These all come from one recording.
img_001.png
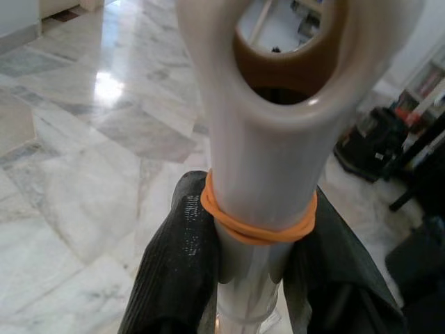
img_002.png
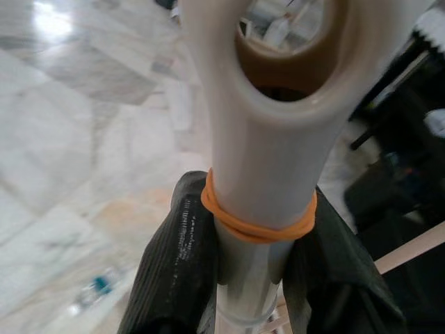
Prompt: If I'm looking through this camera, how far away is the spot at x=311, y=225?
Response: Approximately 0.062 m

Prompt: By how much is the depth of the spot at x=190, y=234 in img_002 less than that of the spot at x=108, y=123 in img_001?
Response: 1.186 m

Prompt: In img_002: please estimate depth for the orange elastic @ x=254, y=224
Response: Approximately 0.059 m

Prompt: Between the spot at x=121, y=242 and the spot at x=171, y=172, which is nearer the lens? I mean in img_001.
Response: The spot at x=121, y=242

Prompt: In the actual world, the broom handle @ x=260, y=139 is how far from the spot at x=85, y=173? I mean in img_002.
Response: Approximately 0.927 m

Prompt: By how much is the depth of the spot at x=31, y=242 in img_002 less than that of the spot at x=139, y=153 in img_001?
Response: 0.479 m

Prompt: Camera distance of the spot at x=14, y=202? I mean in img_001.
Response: Approximately 0.851 m

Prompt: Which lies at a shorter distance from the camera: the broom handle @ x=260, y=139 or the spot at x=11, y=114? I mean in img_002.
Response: The broom handle @ x=260, y=139

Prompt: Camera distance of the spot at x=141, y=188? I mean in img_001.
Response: Approximately 1.055 m

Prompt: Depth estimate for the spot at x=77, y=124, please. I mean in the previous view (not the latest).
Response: Approximately 1.173 m

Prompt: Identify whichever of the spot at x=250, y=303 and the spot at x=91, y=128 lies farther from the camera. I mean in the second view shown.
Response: The spot at x=91, y=128

